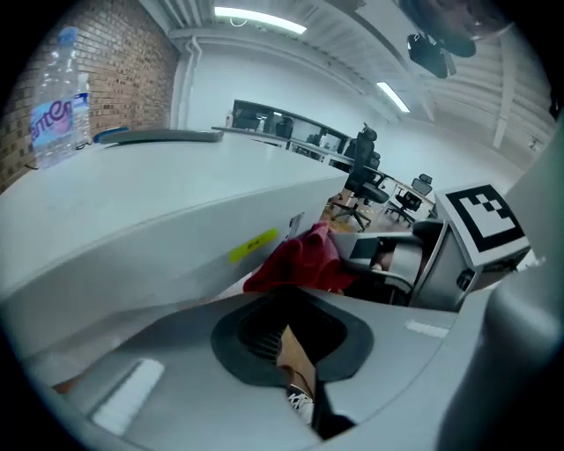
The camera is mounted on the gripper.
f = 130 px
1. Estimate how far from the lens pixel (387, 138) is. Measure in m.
3.094
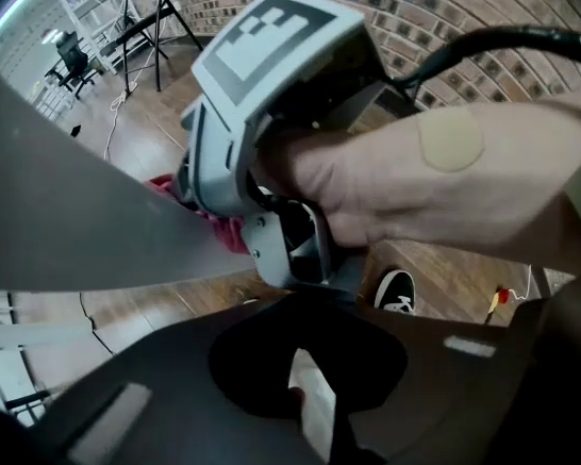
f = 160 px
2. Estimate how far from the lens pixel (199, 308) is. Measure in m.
0.417
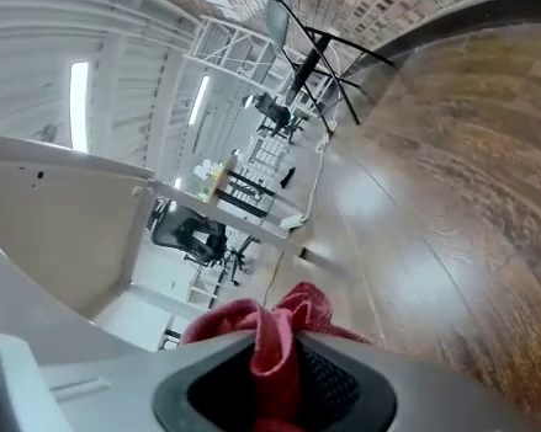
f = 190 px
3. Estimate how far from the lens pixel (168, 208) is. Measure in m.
1.720
